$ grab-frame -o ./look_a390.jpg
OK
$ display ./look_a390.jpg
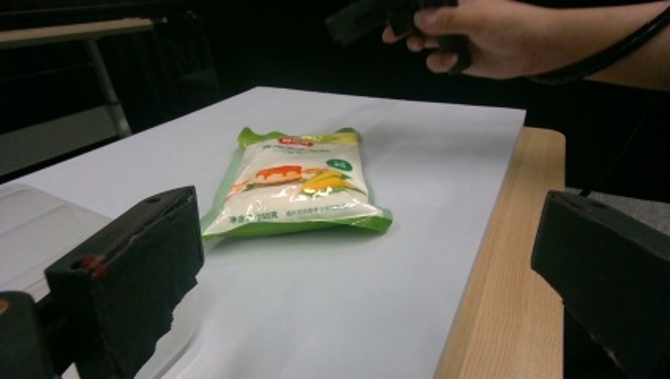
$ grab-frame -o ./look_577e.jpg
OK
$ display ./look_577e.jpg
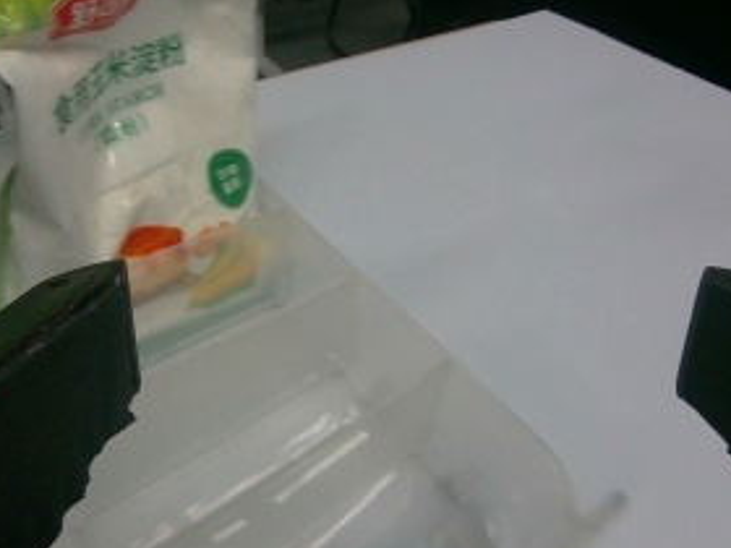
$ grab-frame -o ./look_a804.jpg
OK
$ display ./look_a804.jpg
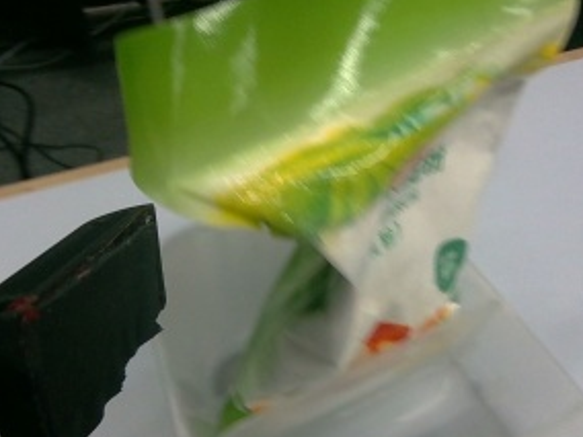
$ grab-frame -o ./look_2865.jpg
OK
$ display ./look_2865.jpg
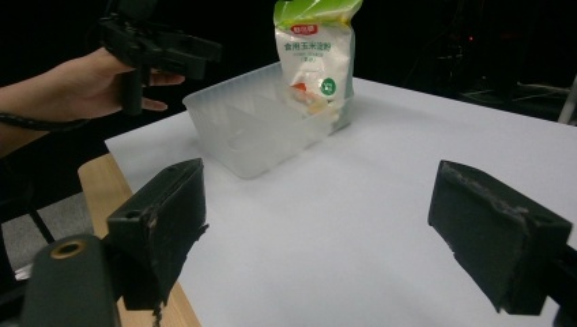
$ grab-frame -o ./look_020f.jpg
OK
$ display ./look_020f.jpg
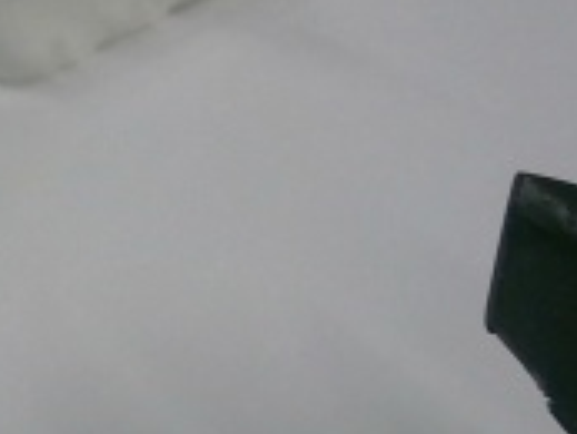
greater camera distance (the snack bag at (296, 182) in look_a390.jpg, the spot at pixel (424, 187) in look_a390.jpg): spot at pixel (424, 187) in look_a390.jpg
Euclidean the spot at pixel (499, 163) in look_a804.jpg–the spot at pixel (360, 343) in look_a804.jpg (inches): 9
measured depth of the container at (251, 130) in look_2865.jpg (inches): 17
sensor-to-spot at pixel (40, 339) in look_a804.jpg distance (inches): 2
